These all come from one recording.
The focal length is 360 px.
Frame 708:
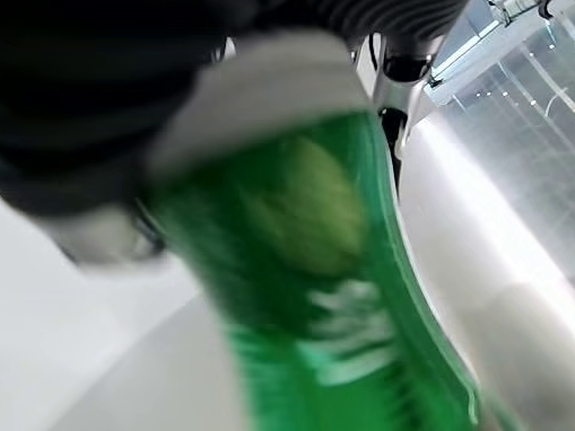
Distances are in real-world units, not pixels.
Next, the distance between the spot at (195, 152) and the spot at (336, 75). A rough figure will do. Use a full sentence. The Euclidean distance from the spot at (195, 152) to the spot at (336, 75) measures 4 cm.
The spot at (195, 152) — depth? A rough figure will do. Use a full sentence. From the viewpoint of this photo, the spot at (195, 152) is 8 cm away.
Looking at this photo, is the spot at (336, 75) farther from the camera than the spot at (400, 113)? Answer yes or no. no
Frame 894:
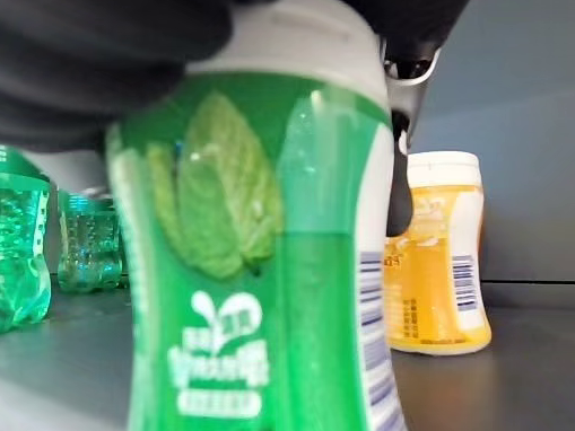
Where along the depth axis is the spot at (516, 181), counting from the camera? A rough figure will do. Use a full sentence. The camera sees the spot at (516, 181) at a depth of 27 cm.
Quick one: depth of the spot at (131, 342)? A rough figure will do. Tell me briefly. The spot at (131, 342) is at a depth of 19 cm.
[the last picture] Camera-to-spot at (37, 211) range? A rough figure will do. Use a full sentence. By my estimate, the spot at (37, 211) is 25 cm from the camera.
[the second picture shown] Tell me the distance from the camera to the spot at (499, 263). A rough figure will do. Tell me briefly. The depth at the spot at (499, 263) is 27 cm.
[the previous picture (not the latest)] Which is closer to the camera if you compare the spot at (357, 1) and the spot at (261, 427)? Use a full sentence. The spot at (357, 1) and the spot at (261, 427) differ in depth, and the closer of them is the spot at (357, 1).
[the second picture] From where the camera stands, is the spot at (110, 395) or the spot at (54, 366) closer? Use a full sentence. Of the spot at (110, 395) and the spot at (54, 366), the shallower in depth is the spot at (110, 395).
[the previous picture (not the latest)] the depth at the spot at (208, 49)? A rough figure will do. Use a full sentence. In camera coordinates, the spot at (208, 49) has a depth of 6 cm.
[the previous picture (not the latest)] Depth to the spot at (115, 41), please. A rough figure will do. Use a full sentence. The camera sees the spot at (115, 41) at a depth of 5 cm.
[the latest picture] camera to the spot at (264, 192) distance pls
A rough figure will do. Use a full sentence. By my estimate, the spot at (264, 192) is 5 cm from the camera.
